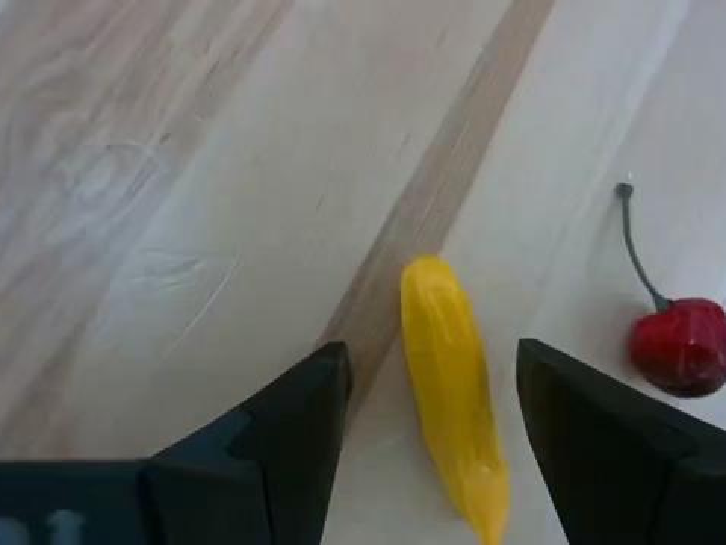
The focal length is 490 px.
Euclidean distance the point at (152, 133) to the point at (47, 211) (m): 0.025
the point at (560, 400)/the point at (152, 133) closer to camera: point at (560, 400)
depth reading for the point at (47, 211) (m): 0.099
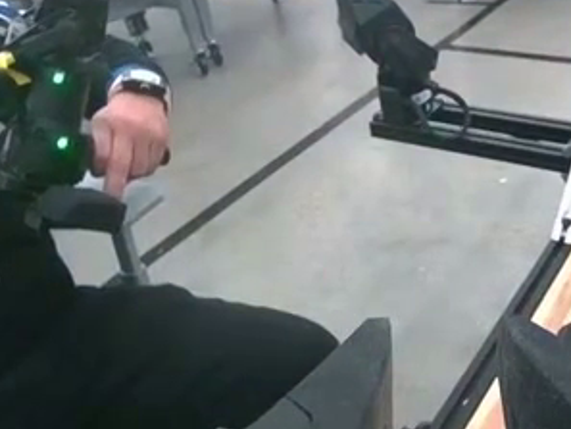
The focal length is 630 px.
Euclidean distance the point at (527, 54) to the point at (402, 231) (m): 1.502
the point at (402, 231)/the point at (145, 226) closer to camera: point at (402, 231)
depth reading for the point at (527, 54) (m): 2.936
